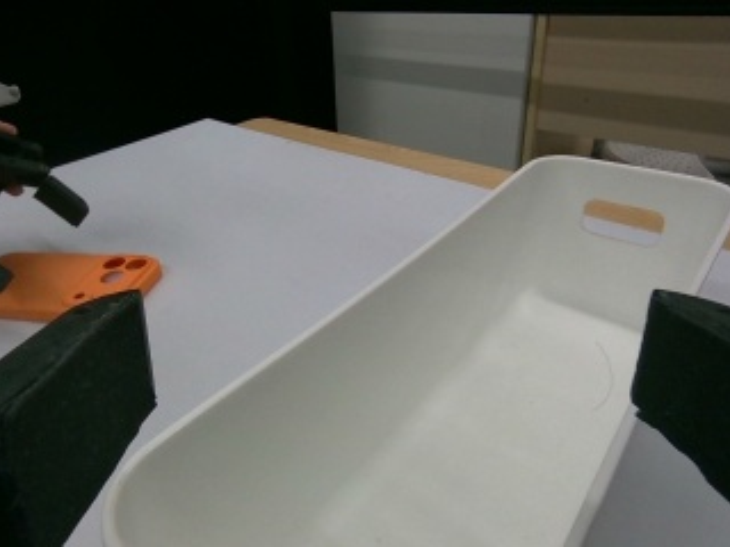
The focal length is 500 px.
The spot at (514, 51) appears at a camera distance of 56.4in.
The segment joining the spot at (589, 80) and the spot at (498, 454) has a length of 55.1in.
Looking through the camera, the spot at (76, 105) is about 43.9in away.
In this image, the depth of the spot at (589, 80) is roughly 53.6in.
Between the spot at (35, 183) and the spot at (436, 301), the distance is 13.3in.
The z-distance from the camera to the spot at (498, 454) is 8.9in.
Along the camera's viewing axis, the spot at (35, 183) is 14.8in out.
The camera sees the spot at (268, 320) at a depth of 12.8in.
